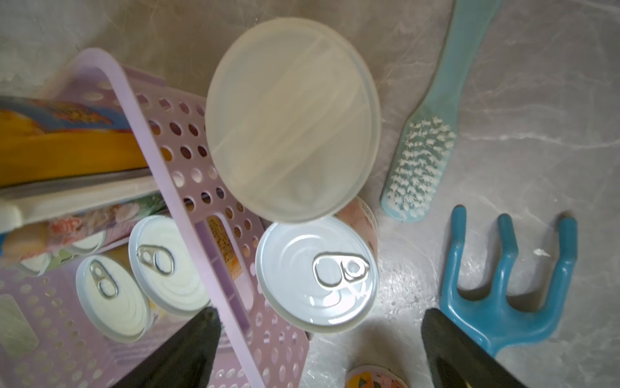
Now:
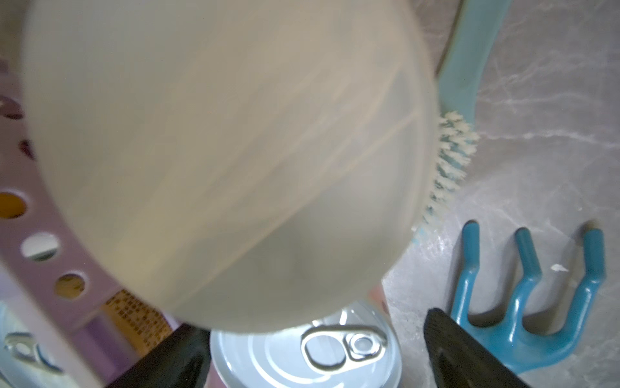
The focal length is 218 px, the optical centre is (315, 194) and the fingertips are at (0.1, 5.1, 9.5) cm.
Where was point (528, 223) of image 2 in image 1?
[509, 210]
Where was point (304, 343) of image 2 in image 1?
[315, 264]
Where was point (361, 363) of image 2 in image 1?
[351, 283]
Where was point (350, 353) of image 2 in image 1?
[344, 275]
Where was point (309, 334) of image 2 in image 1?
[318, 257]
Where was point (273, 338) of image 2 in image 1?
[297, 253]
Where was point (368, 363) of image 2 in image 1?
[356, 283]
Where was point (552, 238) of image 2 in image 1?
[531, 224]
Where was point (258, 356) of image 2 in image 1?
[283, 267]
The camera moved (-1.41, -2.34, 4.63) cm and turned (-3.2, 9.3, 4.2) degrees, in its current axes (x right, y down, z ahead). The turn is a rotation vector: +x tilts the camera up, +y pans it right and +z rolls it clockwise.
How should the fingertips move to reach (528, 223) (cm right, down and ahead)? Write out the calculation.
Match in image 1: (509, 210)
Lens distortion: small
Corrected for the turn = (509, 210) rotated by (3.2, -9.3, -4.2) degrees = (453, 185)
Disparity in x = 453 - 528 = -75 px
Pixels from centre = 453 - 315 = 138 px
Depth = (focal length × move right - pixels from centre × move ahead) / disparity = (218 × (-1.41) - 138 × 4.63) / (-75) = (-307.38 - 638.94) / (-75) = -946.32 / (-75) = 12.6 cm
Right of the camera = (x - centre x) × depth / focal length = (528 - 315) × 12.6 / 218 = 12.3 cm
Down from the camera = (y - centre y) × depth / focal length = (223 - 194) × 12.6 / 218 = 1.7 cm
From the fingertips = (right, down, depth) - fingertips = (12.3, 1.7, 12.6) - (0.1, 5.1, 9.5) = (12.2, -3.4, 3.1) cm
If I closed now, would that point be between the fingertips? no
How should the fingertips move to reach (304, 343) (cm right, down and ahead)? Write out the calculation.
Match in image 1: (315, 264)
Lens distortion: small
Corrected for the turn = (315, 264) rotated by (3.2, -9.3, -4.2) degrees = (284, 253)
Disparity in y = 253 - 343 = -90 px
Pixels from centre = 253 - 194 = 59 px
Depth = (focal length × move down - pixels from centre × move ahead) / disparity = (218 × (-2.34) - 59 × 4.63) / (-90) = (-510.12 - 273.17) / (-90) = -783.29 / (-90) = 8.7 cm
Right of the camera ≈ -0.4 cm
Down from the camera ≈ 5.5 cm
From the fingertips = (right, down, depth) - fingertips = (-0.4, 5.5, 8.7) - (0.1, 5.1, 9.5) = (-0.5, 0.4, -0.8) cm
If I closed now, would that point be between the fingertips? yes
